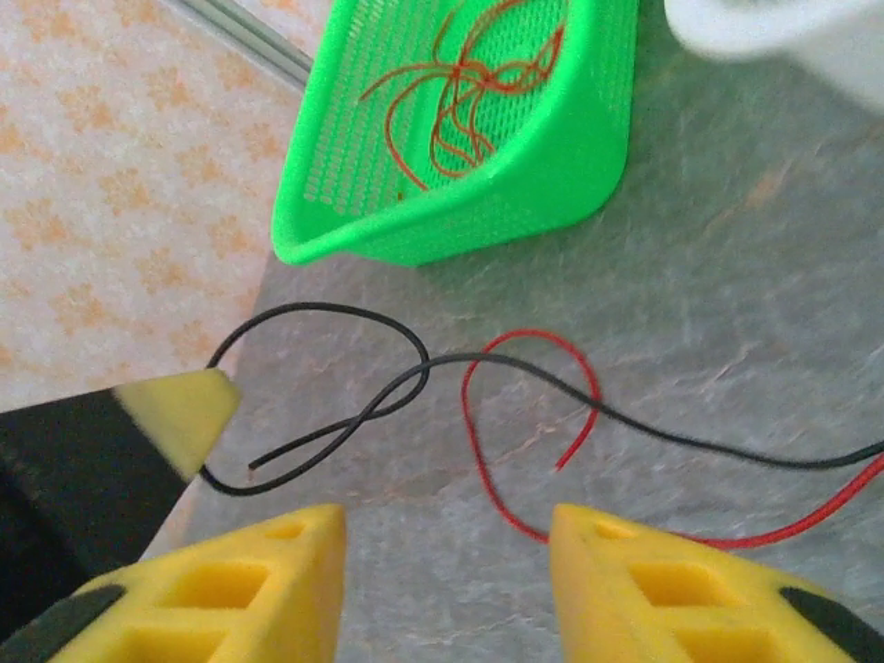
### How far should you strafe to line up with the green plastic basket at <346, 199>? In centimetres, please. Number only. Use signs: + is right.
-7.9

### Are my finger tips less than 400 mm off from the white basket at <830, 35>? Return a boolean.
True

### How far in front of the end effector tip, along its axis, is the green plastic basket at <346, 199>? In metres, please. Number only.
0.348

